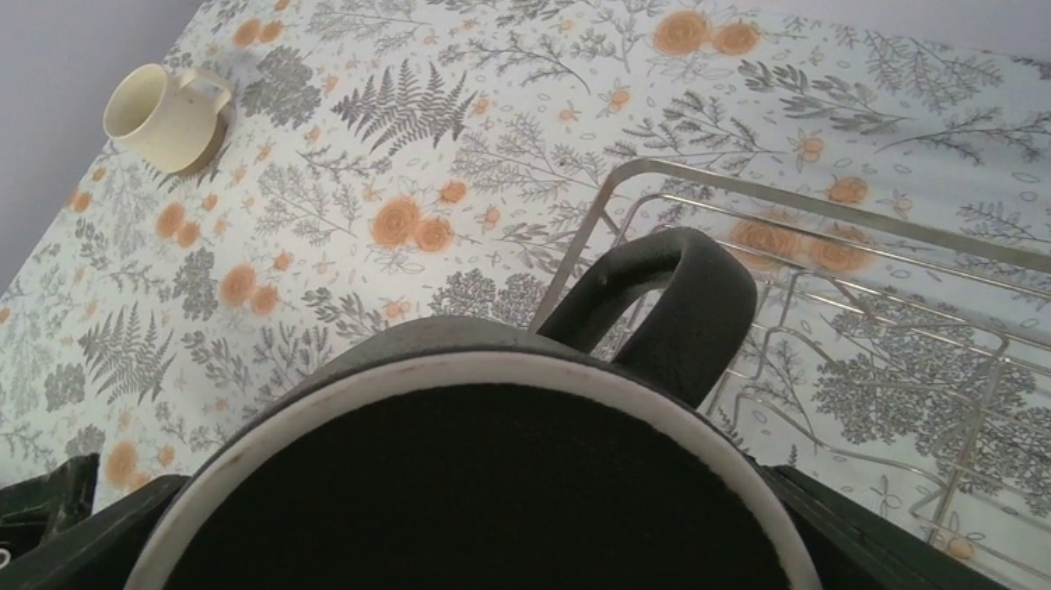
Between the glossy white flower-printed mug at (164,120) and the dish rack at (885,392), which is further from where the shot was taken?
the glossy white flower-printed mug
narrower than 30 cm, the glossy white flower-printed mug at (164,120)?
yes
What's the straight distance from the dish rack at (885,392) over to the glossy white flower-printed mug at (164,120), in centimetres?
62.6 cm
